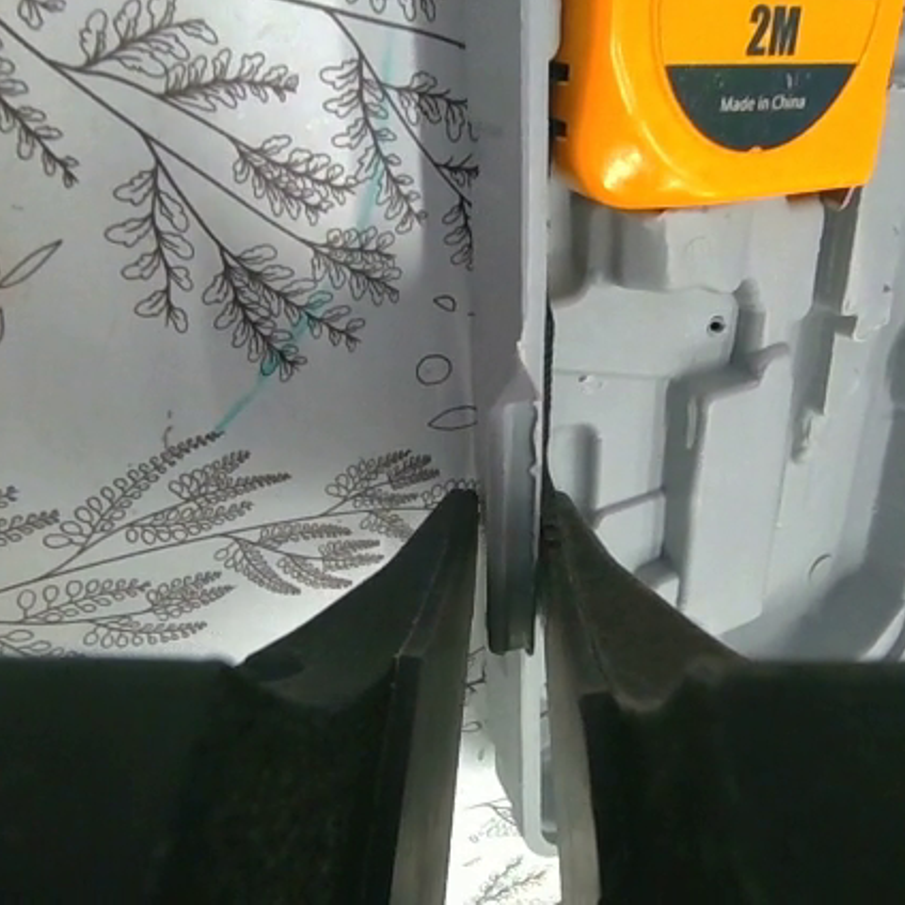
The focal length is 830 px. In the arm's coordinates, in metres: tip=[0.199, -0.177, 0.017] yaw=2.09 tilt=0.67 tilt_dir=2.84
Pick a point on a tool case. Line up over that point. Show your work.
Tool case: pixel (778, 393)
Where the gripper would land: (479, 485)
Error right in the image ≈ 0.048 m
Error up in the image ≈ 0.019 m
Image right, in the arm's axes = (cos(yaw), sin(yaw)) = (cos(2.09), sin(2.09)) = (-0.496, 0.868)
Image up, in the arm's axes = (-sin(yaw), cos(yaw)) = (-0.868, -0.496)
Move = error right · image right + error up · image up = 0.048 · (-0.496, 0.868) + 0.019 · (-0.868, -0.496) = (-0.040, 0.032) m
Goal = tip + move = (0.199, -0.177) + (-0.040, 0.032) = (0.159, -0.145) m
Length of the move = √((-0.040)² + 0.032²) = 0.051 m
Already lined up (within 0.02 m)? 0.051 ≥ 0.02, so no
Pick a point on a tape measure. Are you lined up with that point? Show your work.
Tape measure: pixel (735, 7)
Where the gripper would land: (479, 485)
Error right in the image ≈ 0.020 m
Error up in the image ≈ 0.082 m
Image right, in the arm's axes = (cos(yaw), sin(yaw)) = (cos(2.09), sin(2.09)) = (-0.496, 0.868)
Image up, in the arm's axes = (-sin(yaw), cos(yaw)) = (-0.868, -0.496)
Move = error right · image right + error up · image up = 0.020 · (-0.496, 0.868) + 0.082 · (-0.868, -0.496) = (-0.081, -0.023) m
Goal = tip + move = (0.199, -0.177) + (-0.081, -0.023) = (0.118, -0.200) m
Length of the move = √((-0.081)² + (-0.023)²) = 0.084 m
Lined up (within 0.02 m)? 0.084 ≥ 0.02, so no
